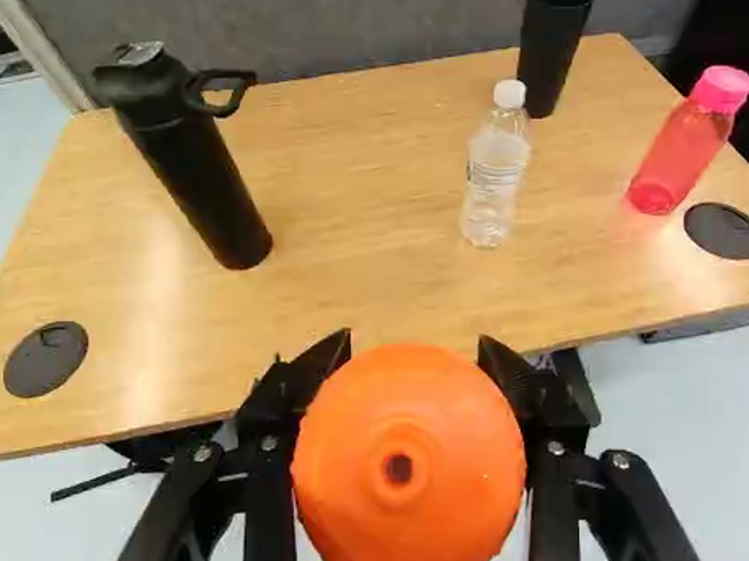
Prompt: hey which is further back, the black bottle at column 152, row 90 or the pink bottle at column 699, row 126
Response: pink bottle

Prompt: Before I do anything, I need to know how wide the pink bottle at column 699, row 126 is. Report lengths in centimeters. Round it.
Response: 7

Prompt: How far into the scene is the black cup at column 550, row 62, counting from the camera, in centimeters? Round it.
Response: 56

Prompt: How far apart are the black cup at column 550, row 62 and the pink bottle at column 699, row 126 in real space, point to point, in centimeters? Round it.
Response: 23

